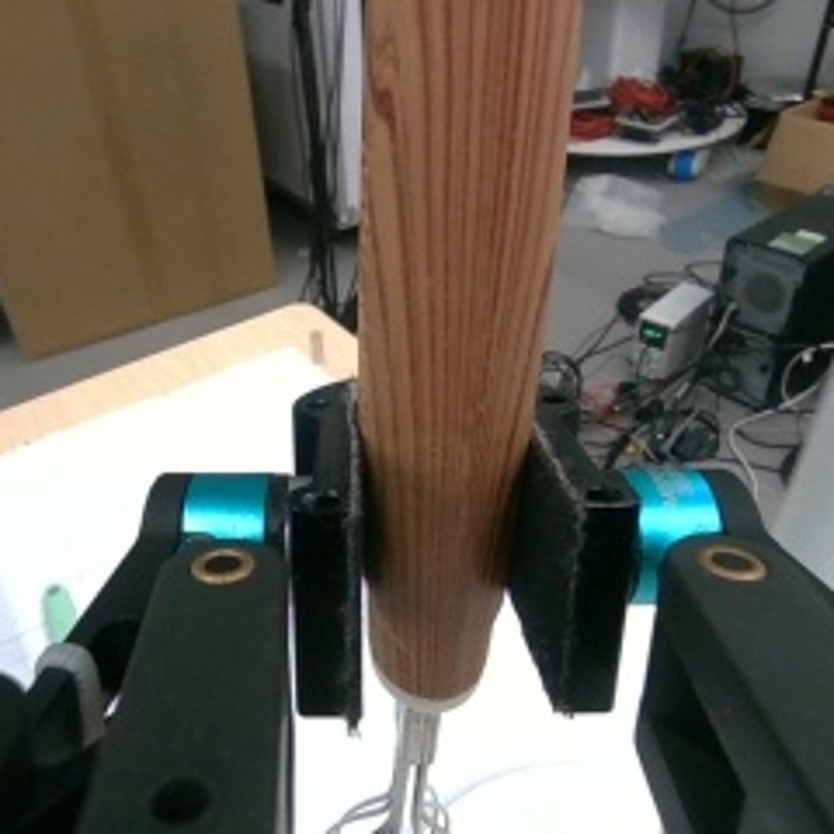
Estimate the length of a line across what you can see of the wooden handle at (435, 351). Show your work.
Actual size ≈ 1.9 cm
Opposite edges: (364, 349), (538, 355)
Size in the image = √((538 − 364)² + (355 − 349)²) = 174 px
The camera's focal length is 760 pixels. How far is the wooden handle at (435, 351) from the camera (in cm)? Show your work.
Distance = focal length × actual size ÷ size in the image = 760 × 1.9 ÷ 174 = 8.3 cm
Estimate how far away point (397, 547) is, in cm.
9.2
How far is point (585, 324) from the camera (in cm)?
197.8
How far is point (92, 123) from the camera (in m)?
1.77
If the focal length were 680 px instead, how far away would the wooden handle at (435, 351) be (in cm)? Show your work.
Distance = focal length × actual size ÷ size in the image = 680 × 1.9 ÷ 174 = 7.4 cm
